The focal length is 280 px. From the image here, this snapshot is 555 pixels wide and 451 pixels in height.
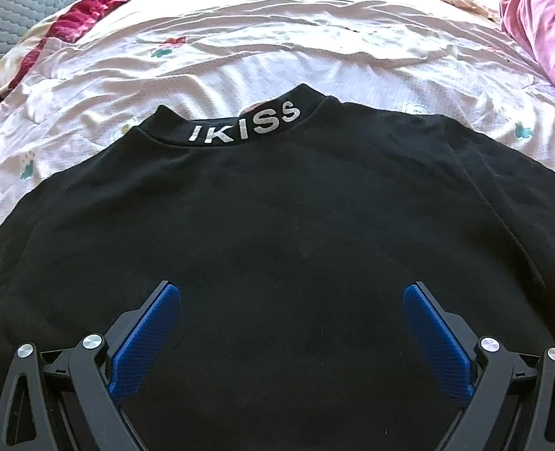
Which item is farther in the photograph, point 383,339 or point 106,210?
point 106,210

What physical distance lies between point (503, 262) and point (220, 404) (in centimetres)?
18.8

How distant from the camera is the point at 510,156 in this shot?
0.582ft

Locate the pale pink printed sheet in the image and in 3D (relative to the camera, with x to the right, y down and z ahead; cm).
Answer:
(244,51), at (-4.3, -21.8, 29.4)

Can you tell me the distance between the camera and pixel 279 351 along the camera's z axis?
0.419ft

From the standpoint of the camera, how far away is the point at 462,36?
13.10 inches

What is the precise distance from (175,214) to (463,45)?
50.4 centimetres

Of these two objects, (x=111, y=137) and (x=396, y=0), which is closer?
(x=111, y=137)

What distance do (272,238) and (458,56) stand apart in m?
0.39

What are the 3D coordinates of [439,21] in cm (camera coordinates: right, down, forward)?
(31.0, -39.1, 34.9)

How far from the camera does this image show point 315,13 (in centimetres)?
36.5

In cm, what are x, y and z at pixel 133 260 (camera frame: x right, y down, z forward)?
(-9.2, 2.3, 15.8)

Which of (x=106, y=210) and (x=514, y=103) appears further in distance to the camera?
(x=514, y=103)

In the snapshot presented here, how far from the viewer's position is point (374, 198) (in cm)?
17.1

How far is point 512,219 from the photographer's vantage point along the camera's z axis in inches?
5.55

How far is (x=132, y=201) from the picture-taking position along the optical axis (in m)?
0.18

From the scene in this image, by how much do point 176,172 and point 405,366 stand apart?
193mm

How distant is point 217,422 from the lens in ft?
0.35
